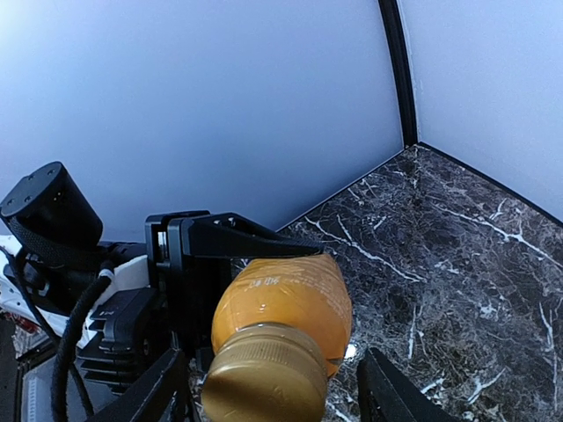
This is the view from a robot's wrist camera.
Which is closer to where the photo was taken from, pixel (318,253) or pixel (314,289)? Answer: pixel (314,289)
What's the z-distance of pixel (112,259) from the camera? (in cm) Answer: 19.0 centimetres
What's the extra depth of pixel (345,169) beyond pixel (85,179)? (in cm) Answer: 24.1 centimetres
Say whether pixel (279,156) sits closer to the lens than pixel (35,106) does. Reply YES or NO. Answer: NO
